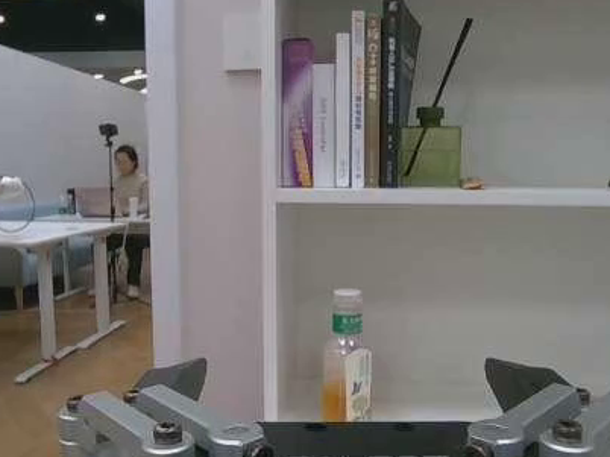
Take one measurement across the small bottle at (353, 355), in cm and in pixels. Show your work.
Physical size ≈ 6.2 cm
Edges: (324, 354), (370, 356)
Apparent size = √((370 − 324)² + (356 − 354)²) = 46 px
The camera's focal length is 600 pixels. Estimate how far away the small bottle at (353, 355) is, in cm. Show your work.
Distance from the camera = focal length × physical size / apparent size = 600 × 6.2 / 46 = 80.9 cm
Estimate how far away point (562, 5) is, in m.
0.945
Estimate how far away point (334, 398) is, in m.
0.816
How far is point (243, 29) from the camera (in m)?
0.991
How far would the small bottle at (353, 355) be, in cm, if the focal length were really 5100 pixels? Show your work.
Distance from the camera = focal length × physical size / apparent size = 5100 × 6.2 / 46 = 687.4 cm
